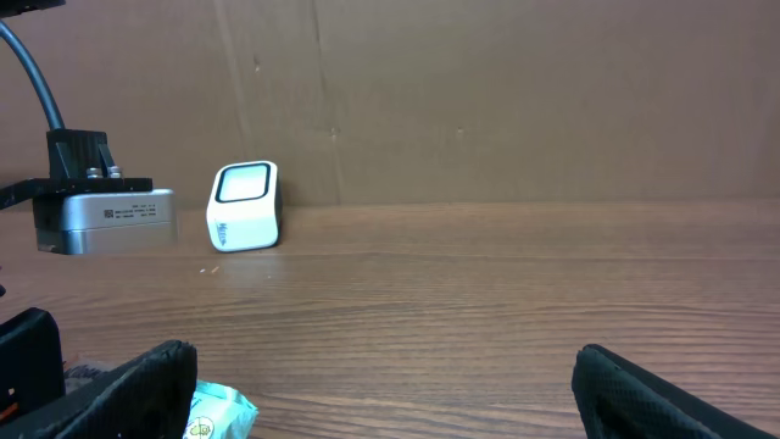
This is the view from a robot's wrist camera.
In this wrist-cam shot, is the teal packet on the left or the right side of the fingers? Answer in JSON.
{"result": "left"}
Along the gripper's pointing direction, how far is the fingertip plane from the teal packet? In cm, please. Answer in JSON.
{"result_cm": 5.2}
